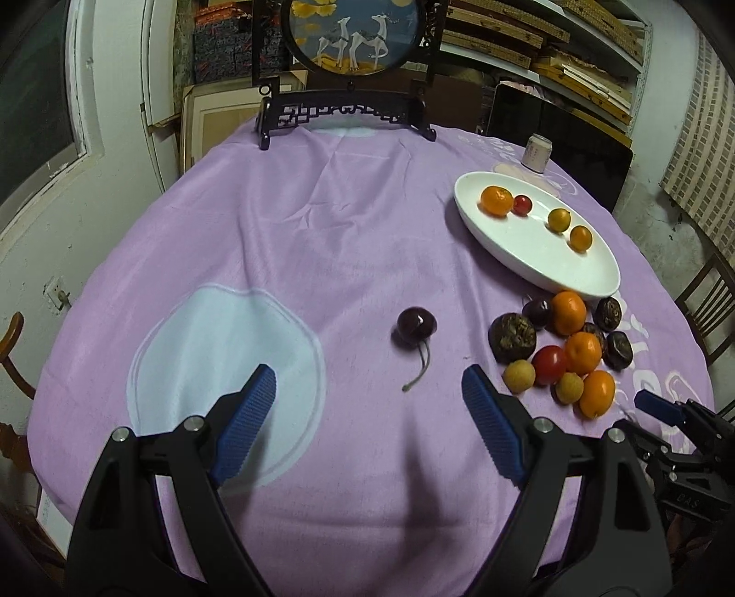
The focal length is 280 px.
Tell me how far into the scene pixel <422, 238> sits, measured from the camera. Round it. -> approx. 11 inches
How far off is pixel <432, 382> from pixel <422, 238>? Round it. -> approx. 6 inches
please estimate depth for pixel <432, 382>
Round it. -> approx. 7 inches
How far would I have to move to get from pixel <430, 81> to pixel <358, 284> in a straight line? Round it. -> approx. 23 inches
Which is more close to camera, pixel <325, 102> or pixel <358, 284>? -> pixel <358, 284>
